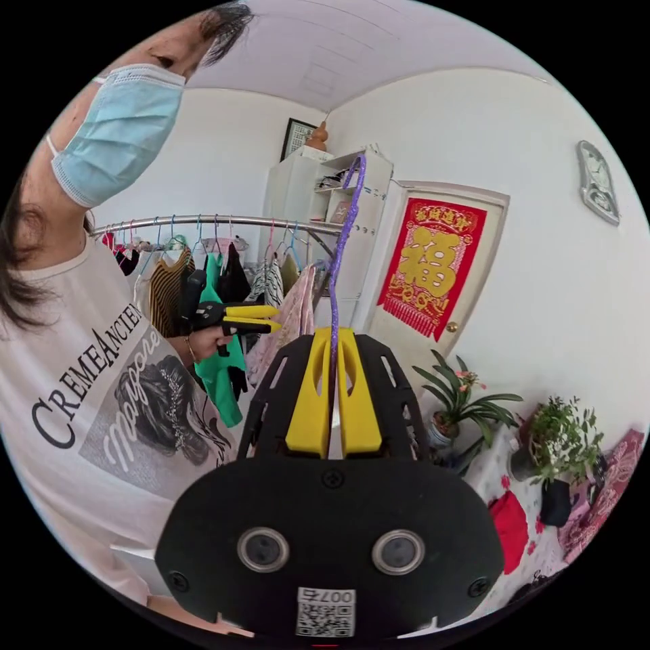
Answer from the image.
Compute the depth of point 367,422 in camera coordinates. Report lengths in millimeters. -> 65 mm
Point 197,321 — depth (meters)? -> 0.299 m
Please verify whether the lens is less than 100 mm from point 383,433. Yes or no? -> Yes
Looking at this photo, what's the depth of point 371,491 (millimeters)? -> 40 mm
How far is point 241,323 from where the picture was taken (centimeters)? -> 32.0 cm
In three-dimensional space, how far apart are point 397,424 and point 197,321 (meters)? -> 0.357 m
